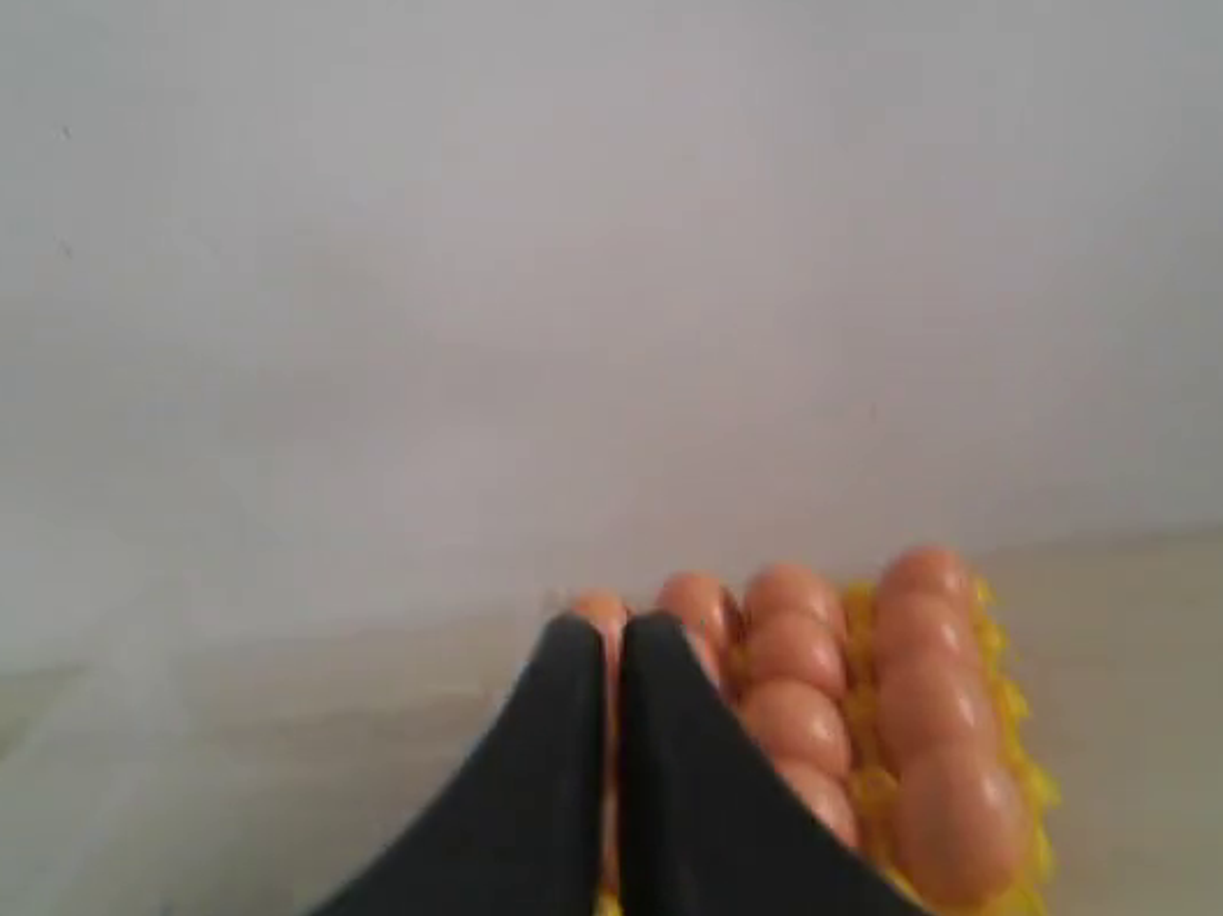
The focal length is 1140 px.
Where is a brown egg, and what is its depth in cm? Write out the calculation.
Position in the image: (962, 826)
Endpoints: (961, 748), (961, 905)
Size in pixels = 905 - 748 = 157 px
Actual size: about 5.0 cm
Depth = focal length * actual size / size in pixels = 1140 * 5.0 / 157 = 36.3 cm
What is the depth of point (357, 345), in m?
0.644
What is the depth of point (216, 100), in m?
0.604
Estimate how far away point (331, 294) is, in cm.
63.4
